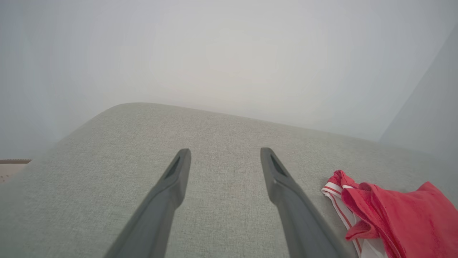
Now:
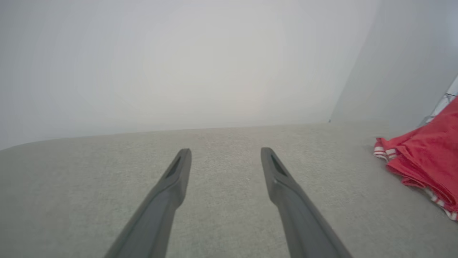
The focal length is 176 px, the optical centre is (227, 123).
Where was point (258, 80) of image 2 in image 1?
[313, 85]
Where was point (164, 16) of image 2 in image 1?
[249, 25]
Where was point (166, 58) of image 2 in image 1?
[242, 56]
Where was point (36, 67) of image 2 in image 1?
[155, 49]
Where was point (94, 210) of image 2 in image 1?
[195, 138]
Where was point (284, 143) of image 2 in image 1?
[327, 133]
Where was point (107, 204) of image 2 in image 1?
[201, 137]
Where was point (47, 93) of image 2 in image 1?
[156, 68]
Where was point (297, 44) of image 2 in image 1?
[355, 59]
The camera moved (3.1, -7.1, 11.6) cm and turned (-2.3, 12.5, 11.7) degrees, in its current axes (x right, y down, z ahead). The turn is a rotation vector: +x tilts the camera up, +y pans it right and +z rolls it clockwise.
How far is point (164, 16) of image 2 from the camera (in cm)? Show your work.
Match in image 1: (249, 25)
Lens distortion: small
With the camera's turn undone = (249, 25) rotated by (2.3, -12.5, -11.7) degrees = (189, 16)
Disparity in x = 189 - 164 = 25 px
Pixels from centre = 189 - 227 = -38 px
Depth = (focal length * move right - pixels from centre * move ahead) / disparity = (176 * 3.1 - (-38) * 11.6) / 25 = (545.6 - (-440.8)) / 25 = 986.4 / 25 = 39.5 cm
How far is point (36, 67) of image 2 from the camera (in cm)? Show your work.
Match in image 1: (155, 49)
Lens distortion: too large to triangulate
Depth ≈ 36.2 cm
